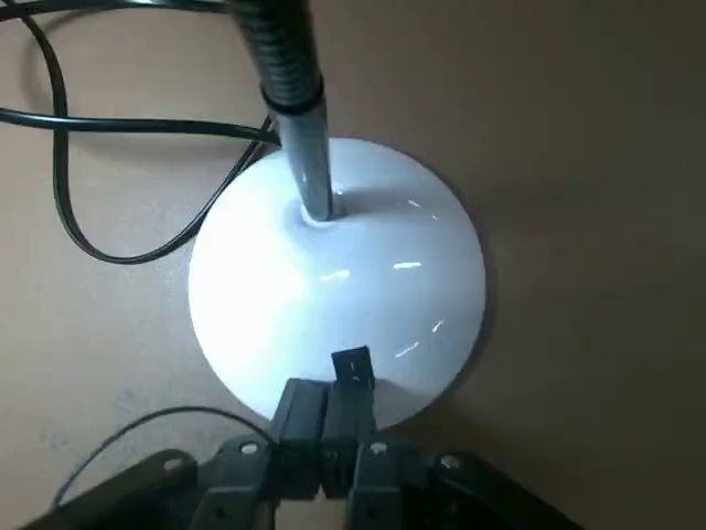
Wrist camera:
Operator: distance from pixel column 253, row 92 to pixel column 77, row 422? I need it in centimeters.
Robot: 18.2 cm
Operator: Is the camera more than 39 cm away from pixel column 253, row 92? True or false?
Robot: false
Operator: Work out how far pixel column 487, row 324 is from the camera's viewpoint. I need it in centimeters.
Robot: Roughly 20.8 cm from the viewpoint.
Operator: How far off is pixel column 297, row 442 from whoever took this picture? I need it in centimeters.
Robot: It's roughly 11.1 cm from the lens.
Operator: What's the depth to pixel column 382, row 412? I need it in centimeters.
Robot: That's 19.4 cm.
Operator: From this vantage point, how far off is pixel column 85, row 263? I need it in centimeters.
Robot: Pixel column 85, row 263 sits about 20.7 cm away.
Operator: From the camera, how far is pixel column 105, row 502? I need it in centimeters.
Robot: It's roughly 8.3 cm from the lens.
